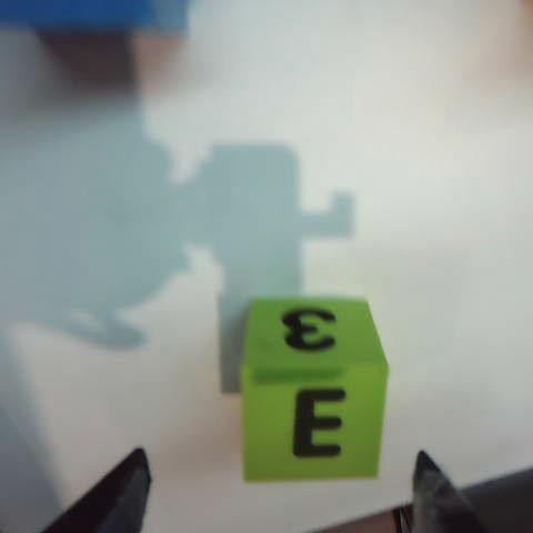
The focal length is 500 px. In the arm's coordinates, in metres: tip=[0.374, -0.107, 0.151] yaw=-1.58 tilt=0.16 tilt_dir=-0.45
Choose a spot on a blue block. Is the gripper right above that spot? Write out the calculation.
Blue block: at (20, 16)
Spot straight below the gripper: (288, 257)
Gap right in the picture ≈ -0.064 m
Gap up in the picture ≈ 0.081 m
Picture right, in the arm's axes = (cos(yaw), sin(yaw)) = (cos(-1.58), sin(-1.58)) = (-0.009, -1.000)
Picture up, in the arm's axes = (-sin(yaw), cos(yaw)) = (1.000, -0.009)
Move = gap right × picture right + gap up × picture up = -0.064 × (-0.009, -1.000) + 0.081 × (1.000, -0.009) = (0.082, 0.063) m
Goal = tip + move = (0.374, -0.107) + (0.082, 0.063) = (0.456, -0.044) m
Distance to move = √(0.082² + 0.063²) = 0.103 m
Lined up (within 0.02 m)? 0.103 ≥ 0.02, so no
